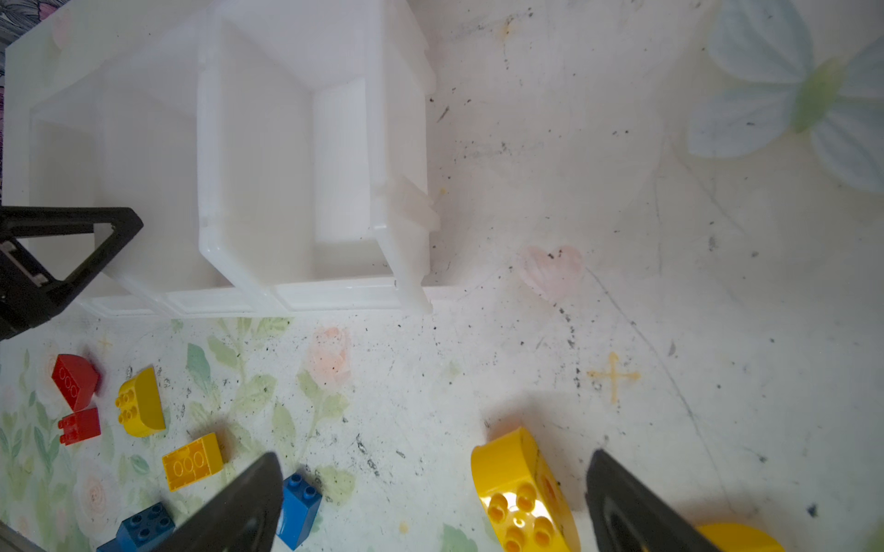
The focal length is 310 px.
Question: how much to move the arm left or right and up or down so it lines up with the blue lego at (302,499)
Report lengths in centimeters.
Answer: 10.0 centimetres left and 15.6 centimetres down should do it.

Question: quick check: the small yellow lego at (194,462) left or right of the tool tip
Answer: Left, I think.

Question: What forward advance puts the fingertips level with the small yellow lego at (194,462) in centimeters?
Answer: I'd say 12.2 centimetres.

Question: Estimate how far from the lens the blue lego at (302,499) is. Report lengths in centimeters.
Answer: 24.0 centimetres, roughly.

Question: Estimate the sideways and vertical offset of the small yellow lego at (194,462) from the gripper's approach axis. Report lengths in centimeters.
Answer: The alignment correction needed for the small yellow lego at (194,462) in the gripper's own frame is 21.1 centimetres left and 16.5 centimetres down.

